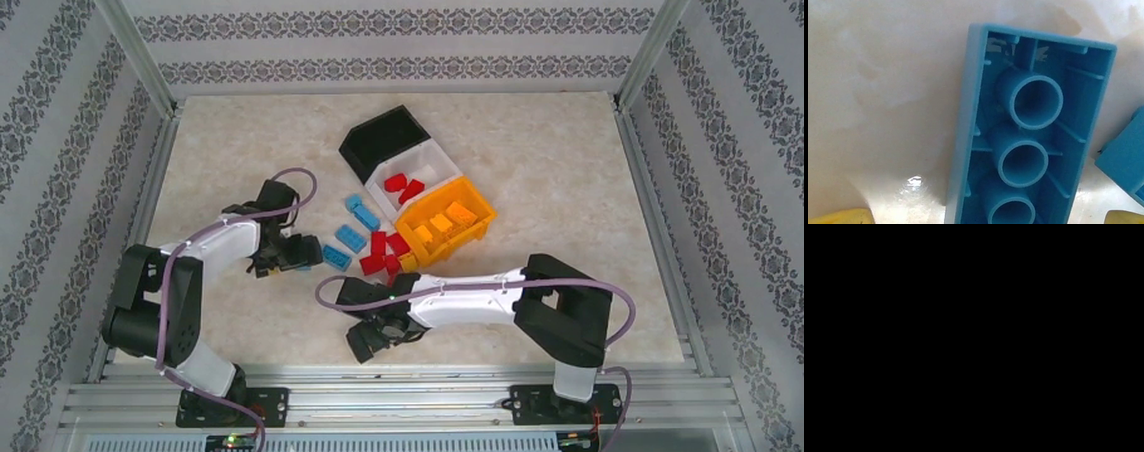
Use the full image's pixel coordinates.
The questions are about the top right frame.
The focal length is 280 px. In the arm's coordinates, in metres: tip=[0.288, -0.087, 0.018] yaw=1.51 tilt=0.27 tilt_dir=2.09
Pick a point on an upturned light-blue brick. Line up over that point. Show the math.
Upturned light-blue brick: at (1011, 189)
Going straight down, the gripper lands at: (986, 222)
Error right in the image ≈ 0.005 m
Error up in the image ≈ 0.017 m
Image right, in the arm's axes = (cos(yaw), sin(yaw)) = (cos(1.51), sin(1.51)) = (0.061, 0.998)
Image up, in the arm's axes = (-sin(yaw), cos(yaw)) = (-0.998, 0.061)
Move = error right * image right + error up * image up = 0.005 * (0.061, 0.998) + 0.017 * (-0.998, 0.061) = (-0.017, 0.006) m
New position = tip + move = (0.288, -0.087) + (-0.017, 0.006) = (0.271, -0.081) m
Length of the move = sqrt((-0.017)^2 + 0.006^2) = 0.018 m
Lined up before the move (within 0.02 m)? 0.018 < 0.02, so yes
